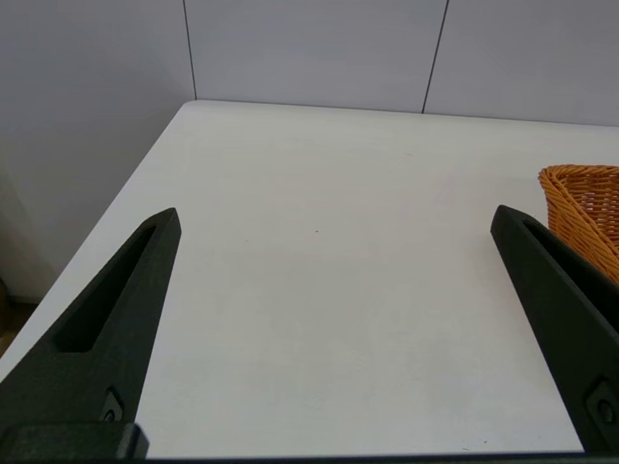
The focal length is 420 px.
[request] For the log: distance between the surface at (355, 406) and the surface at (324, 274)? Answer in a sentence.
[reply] Taking depth into account, the surface at (355, 406) and the surface at (324, 274) are 13.6 cm apart.
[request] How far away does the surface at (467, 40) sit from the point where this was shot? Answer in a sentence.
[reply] The surface at (467, 40) lies at roughly 64.4 cm from the camera.
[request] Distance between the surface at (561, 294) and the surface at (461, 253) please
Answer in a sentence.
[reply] The vector from the surface at (561, 294) to the surface at (461, 253) has a length of 36.8 cm.
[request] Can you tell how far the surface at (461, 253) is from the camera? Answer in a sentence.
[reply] The range from the camera to the surface at (461, 253) is 44.3 cm.
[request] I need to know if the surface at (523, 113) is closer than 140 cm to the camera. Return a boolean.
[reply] true
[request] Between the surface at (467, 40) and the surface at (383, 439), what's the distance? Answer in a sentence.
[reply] The distance of the surface at (467, 40) from the surface at (383, 439) is about 60.1 cm.
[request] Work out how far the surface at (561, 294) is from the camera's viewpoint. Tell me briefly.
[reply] The depth of the surface at (561, 294) is 9.1 cm.
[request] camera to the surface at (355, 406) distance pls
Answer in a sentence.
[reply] The photo places the surface at (355, 406) at a depth of 30.2 cm.
